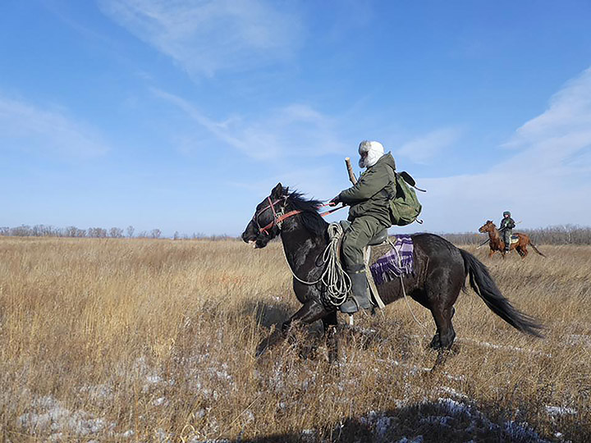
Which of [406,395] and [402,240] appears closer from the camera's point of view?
[406,395]

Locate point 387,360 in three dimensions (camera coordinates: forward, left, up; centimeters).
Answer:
(409, -107, -163)

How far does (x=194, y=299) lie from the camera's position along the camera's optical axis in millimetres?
6102

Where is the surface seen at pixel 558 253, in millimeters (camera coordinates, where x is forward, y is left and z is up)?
(19484, -14651, -1806)

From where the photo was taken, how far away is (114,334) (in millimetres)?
4461

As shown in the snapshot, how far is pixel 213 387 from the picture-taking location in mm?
3348

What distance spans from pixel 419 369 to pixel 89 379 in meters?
3.51

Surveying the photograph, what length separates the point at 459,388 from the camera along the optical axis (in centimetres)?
389

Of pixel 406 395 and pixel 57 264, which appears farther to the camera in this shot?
pixel 57 264

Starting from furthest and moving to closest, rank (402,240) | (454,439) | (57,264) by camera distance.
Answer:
(57,264) → (402,240) → (454,439)

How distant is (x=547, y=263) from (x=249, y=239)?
12.4m

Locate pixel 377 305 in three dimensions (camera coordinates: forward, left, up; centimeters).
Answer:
(450, -106, -108)

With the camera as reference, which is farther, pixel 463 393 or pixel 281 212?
pixel 281 212

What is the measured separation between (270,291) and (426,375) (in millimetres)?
4435

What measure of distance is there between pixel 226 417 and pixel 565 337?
565cm

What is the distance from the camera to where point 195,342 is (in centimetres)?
441

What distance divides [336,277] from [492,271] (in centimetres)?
933

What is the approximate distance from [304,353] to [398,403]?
1.29 m

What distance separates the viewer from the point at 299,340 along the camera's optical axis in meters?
4.16

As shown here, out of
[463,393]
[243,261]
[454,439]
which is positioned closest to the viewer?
[454,439]

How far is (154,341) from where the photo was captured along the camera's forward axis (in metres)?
4.43

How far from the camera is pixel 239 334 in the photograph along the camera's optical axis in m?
4.95

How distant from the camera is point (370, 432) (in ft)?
9.84
